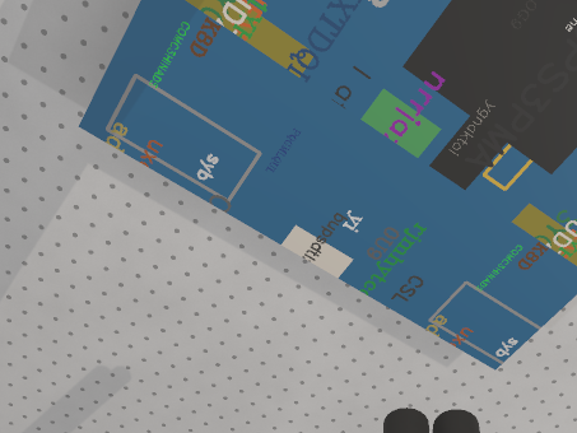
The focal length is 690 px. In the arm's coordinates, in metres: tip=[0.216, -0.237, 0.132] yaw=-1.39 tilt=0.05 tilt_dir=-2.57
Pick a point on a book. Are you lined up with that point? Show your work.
Book: pixel (412, 131)
Spot straight below the gripper: (404, 114)
Gap right in the image ≈ 0.004 m
Gap up in the image ≈ -0.008 m
Image right, in the arm's axes = (cos(yaw), sin(yaw)) = (cos(-1.39), sin(-1.39)) = (0.180, -0.984)
Image up, in the arm's axes = (-sin(yaw), cos(yaw)) = (0.984, 0.180)
Move = gap right * image right + gap up * image up = 0.004 * (0.180, -0.984) + (-0.008) * (0.984, 0.180) = (-0.007, -0.005) m
Target = tip + move = (0.216, -0.237) + (-0.007, -0.005) = (0.209, -0.242) m
Distance to move = sqrt((-0.007)^2 + (-0.005)^2) = 0.009 m
Lined up (within 0.02 m)? 0.009 < 0.02, so yes
